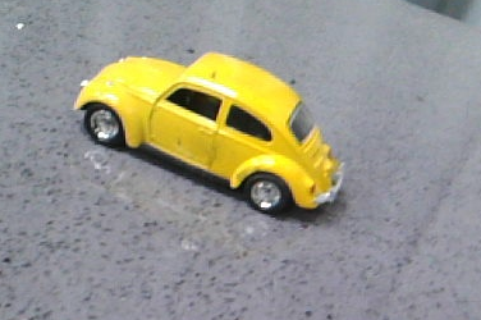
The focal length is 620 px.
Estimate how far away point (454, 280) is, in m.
0.253
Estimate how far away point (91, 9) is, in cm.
35.8
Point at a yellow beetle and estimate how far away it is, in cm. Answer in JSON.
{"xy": [220, 113], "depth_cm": 23.6}
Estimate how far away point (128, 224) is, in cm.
21.9
